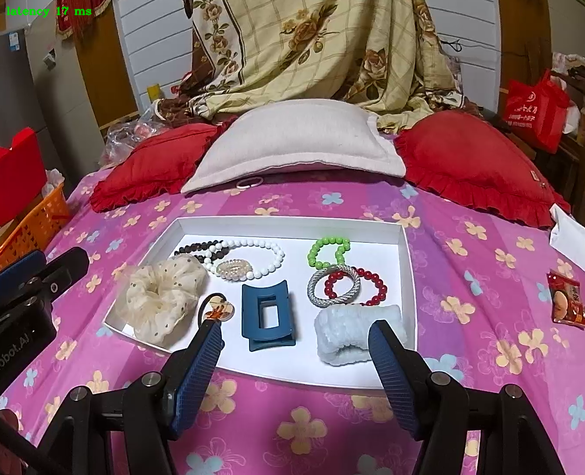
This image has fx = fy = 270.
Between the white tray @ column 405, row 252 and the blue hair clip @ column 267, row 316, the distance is 171 mm.
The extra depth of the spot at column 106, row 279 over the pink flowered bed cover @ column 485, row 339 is 150 mm.
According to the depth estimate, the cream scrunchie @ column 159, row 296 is 280 mm from the camera.
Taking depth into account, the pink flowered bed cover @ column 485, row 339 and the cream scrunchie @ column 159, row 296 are 364 mm apart.
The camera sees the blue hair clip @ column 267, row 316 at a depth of 279 mm.
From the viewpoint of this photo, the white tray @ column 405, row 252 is 292 mm away.
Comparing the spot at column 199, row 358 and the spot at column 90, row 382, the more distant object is the spot at column 90, row 382.
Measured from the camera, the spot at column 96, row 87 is 1014 mm away.
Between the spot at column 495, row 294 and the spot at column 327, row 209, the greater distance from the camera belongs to the spot at column 327, row 209.
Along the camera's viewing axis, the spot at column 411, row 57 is 734 mm out.
